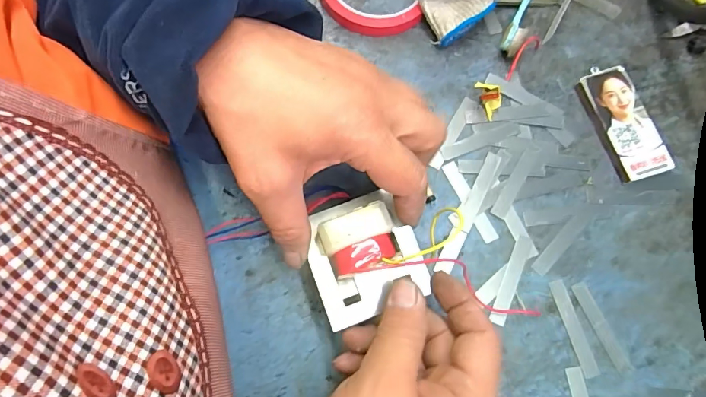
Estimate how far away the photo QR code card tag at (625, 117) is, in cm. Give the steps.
Edges: (593, 67), (650, 177)
Real size ~ 9.6 cm
Apparent size = sqrt((650 - 593)**2 + (177 - 67)**2) = 124 px
Focal length ~ 430 px
Depth = focal length * real size / apparent size = 430 * 9.6 / 124 = 33.3 cm
